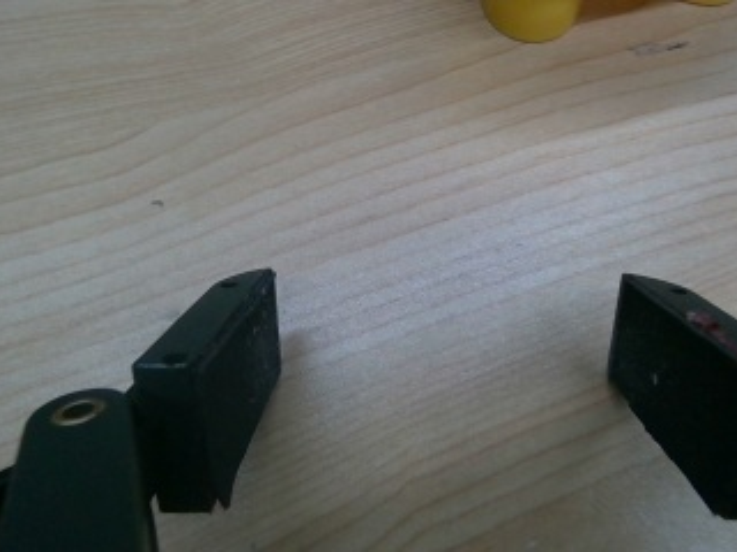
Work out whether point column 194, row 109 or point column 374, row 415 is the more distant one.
point column 194, row 109
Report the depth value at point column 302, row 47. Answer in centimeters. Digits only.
14.9
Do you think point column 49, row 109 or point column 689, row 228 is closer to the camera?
point column 689, row 228
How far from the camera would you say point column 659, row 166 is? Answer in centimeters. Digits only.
12.6
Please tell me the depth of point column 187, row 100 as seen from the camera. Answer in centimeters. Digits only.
14.0
